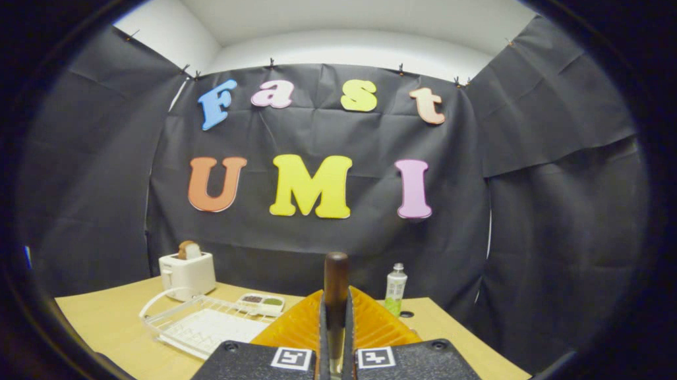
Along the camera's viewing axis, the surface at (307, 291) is 79 cm out.
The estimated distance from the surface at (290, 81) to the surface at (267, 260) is 103 cm.
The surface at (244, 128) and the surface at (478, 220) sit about 125 cm from each other.
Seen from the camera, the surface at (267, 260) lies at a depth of 81 cm.
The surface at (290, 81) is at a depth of 98 cm.
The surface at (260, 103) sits 94 cm from the camera.
